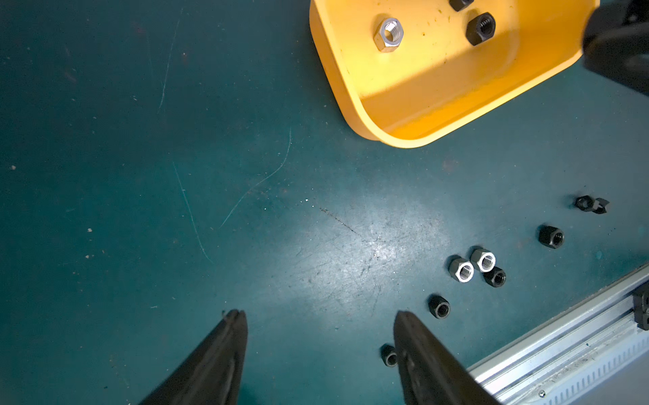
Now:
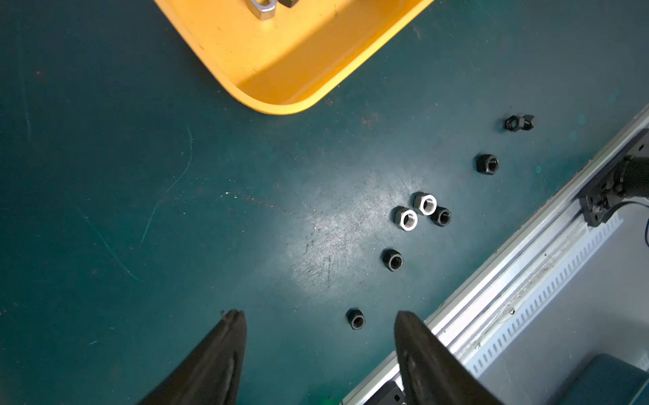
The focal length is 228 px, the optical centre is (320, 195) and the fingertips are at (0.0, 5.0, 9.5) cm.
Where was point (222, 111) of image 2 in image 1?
[323, 124]
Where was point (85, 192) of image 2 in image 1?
[189, 167]
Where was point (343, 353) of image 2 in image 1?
[368, 386]
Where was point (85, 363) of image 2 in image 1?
[142, 324]
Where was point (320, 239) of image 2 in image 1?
[376, 267]
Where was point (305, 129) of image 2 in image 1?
[390, 159]
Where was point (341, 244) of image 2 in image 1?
[394, 277]
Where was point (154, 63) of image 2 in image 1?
[279, 67]
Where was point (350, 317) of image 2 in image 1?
[385, 352]
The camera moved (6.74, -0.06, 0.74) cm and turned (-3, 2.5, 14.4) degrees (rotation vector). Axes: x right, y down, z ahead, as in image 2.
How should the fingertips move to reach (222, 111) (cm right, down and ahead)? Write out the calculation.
Same point in image 1: (323, 124)
Lens distortion: small
With the camera's turn undone = (323, 124) rotated by (3, -2.5, -14.4) degrees = (293, 113)
Shift in x = 293 - 222 = 71 px
Pixels from centre = 293 - 320 = -27 px
Depth = (focal length * move right - pixels from centre * move ahead) / shift = (228 * 6.74 - (-27) * 0.74) / 71 = (1536.72 - (-19.98)) / 71 = 1556.7 / 71 = 21.9 cm
Right of the camera ≈ -9.5 cm
Down from the camera ≈ -7.7 cm
From the fingertips = (right, down, depth) - fingertips = (-9.5, -7.7, 21.9) - (0.0, 5.0, 9.5) = (-9.5, -12.7, 12.4) cm
Between the fingers? no
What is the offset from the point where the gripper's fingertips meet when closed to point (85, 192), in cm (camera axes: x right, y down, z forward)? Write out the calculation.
Same point in image 1: (189, 167)
Lens distortion: small
With the camera's turn undone = (189, 167) rotated by (3, -2.5, -14.4) degrees = (170, 190)
Shift in x = 170 - 85 = 85 px
Pixels from centre = 170 - 320 = -150 px
Depth = (focal length * move right - pixels from centre * move ahead) / shift = (228 * 6.74 - (-150) * 0.74) / 85 = (1536.72 - (-111)) / 85 = 1647.72 / 85 = 19.4 cm
Right of the camera = (x - centre x) * depth / focal length = (85 - 320) * 19.4 / 228 = -20.0 cm
Down from the camera = (y - centre y) * depth / focal length = (192 - 195) * 19.4 / 228 = -0.3 cm
From the fingertips = (right, down, depth) - fingertips = (-20.0, -0.3, 19.4) - (0.0, 5.0, 9.5) = (-20.0, -5.3, 9.9) cm
Between the fingers? no
